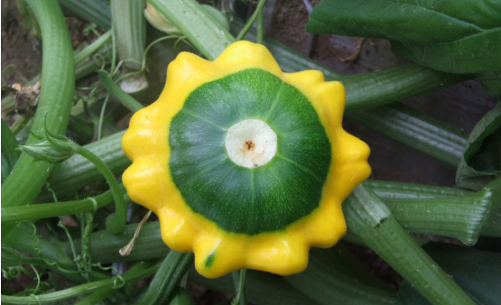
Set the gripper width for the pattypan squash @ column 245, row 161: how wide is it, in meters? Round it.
0.10 m.
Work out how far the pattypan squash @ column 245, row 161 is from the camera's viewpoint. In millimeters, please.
379 mm.
